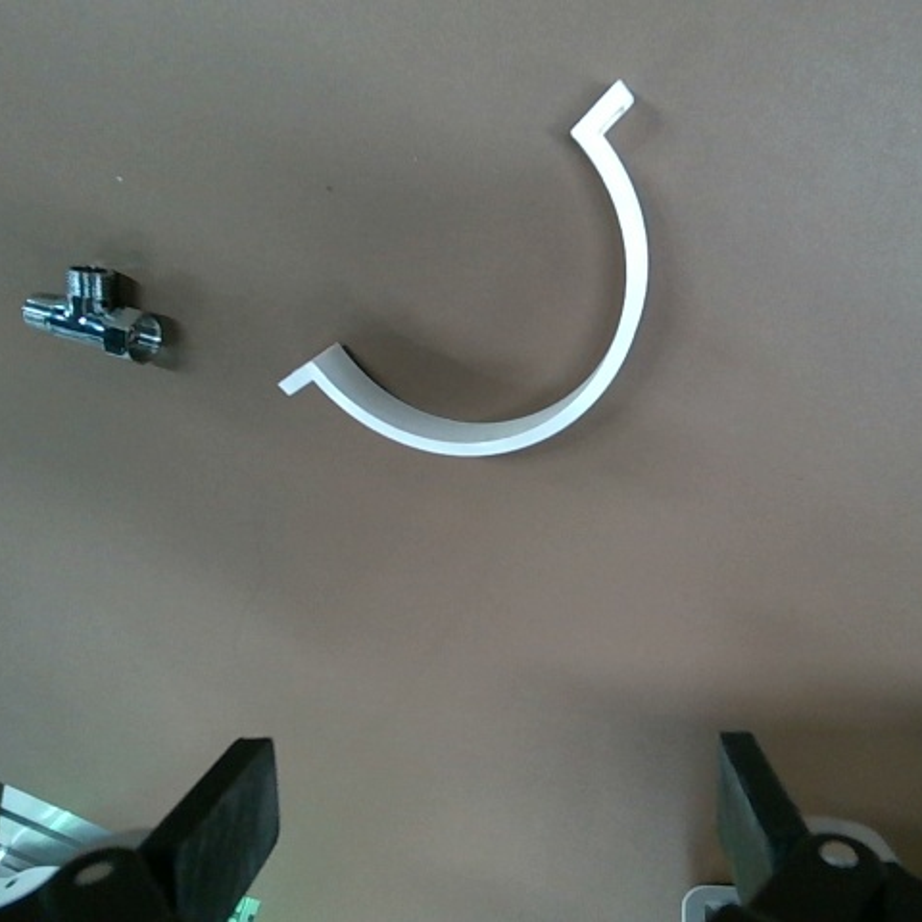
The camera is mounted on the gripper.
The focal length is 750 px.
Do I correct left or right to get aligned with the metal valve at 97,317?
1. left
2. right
1

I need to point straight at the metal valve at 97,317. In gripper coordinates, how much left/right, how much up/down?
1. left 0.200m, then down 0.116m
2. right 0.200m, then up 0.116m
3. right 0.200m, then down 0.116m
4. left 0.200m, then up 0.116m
4

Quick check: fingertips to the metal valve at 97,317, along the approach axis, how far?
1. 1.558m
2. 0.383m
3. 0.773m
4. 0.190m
4

